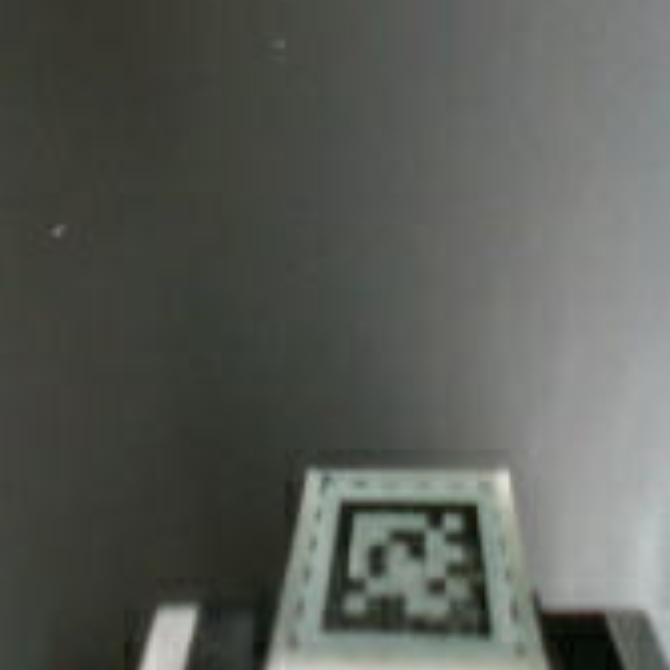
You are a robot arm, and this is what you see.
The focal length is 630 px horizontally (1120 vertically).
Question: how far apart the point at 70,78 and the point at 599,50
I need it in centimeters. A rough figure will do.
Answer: 14 cm.

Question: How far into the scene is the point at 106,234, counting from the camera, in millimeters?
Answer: 175 mm.

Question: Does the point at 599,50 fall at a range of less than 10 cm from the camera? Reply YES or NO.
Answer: NO.

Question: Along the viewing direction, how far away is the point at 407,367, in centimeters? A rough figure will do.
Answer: 18 cm.

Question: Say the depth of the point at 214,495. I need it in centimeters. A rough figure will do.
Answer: 18 cm.

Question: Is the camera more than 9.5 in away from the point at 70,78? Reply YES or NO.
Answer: NO.

